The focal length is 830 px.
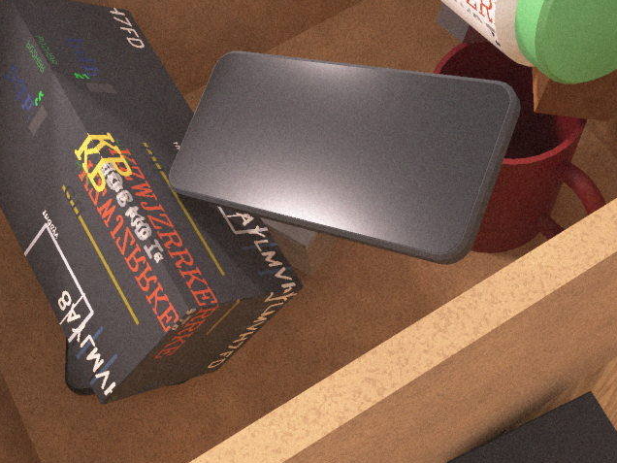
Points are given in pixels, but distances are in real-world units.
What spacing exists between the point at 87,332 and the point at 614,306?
8.54 inches

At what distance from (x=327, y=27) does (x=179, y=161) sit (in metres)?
0.241

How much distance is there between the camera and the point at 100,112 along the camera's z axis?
363mm

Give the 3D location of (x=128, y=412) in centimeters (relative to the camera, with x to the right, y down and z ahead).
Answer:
(-9.9, 9.9, 45.6)

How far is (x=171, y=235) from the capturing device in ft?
1.117

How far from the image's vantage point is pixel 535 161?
39.0 cm

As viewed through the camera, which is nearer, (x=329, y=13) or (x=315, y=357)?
(x=315, y=357)

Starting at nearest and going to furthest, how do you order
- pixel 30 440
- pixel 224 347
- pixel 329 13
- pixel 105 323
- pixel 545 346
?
pixel 545 346, pixel 105 323, pixel 224 347, pixel 30 440, pixel 329 13

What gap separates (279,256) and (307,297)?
0.338 ft

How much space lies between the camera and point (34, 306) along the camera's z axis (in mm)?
489

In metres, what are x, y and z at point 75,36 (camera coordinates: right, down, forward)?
(-0.109, -0.091, 0.388)

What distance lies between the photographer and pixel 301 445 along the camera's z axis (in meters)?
0.225

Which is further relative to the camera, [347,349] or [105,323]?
[347,349]

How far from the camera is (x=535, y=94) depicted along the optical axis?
396 mm

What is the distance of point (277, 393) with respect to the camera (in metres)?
0.454

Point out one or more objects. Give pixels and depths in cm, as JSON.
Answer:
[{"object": "phone", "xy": [349, 150], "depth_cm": 31.5}, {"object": "box", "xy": [115, 204], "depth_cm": 34.1}]

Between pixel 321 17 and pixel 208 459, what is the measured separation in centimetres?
39.5

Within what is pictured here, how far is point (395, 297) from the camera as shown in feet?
1.551
